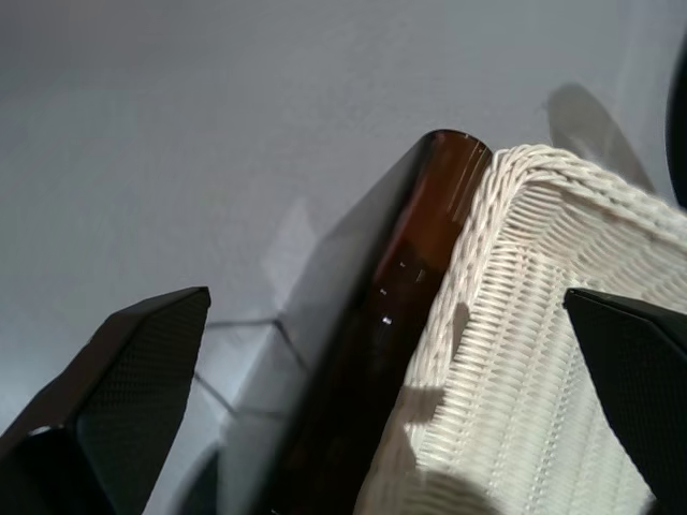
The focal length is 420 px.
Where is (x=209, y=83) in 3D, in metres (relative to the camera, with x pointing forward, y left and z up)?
(0.637, 0.200, 0.272)

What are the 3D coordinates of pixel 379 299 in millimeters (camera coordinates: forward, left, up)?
(239, -22, -22)

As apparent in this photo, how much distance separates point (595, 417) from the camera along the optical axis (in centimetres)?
23.8

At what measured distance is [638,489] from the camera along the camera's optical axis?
235 mm

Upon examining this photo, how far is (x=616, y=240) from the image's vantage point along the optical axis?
0.216 meters

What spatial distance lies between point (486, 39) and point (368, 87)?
0.230 m

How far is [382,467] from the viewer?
0.166m

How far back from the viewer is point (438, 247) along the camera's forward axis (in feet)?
0.801

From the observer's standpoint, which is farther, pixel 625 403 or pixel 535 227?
pixel 535 227

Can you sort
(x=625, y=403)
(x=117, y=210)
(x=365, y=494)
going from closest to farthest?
(x=625, y=403), (x=365, y=494), (x=117, y=210)

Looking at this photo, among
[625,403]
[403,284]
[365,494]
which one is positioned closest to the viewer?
[625,403]

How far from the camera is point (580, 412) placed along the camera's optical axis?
9.33 inches

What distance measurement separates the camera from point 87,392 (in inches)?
2.55

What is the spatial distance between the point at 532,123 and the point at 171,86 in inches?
22.27

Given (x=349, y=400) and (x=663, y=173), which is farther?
(x=663, y=173)

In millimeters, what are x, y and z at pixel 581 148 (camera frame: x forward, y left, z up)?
(661, -383, 179)

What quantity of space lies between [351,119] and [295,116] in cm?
8.5

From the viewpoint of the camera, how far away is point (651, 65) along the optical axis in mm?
713

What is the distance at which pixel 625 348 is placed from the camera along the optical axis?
8.2 centimetres

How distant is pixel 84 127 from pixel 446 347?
2.098 ft

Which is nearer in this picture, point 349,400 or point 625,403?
point 625,403

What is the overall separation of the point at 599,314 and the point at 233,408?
1.678ft

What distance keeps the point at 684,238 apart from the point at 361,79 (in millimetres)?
550
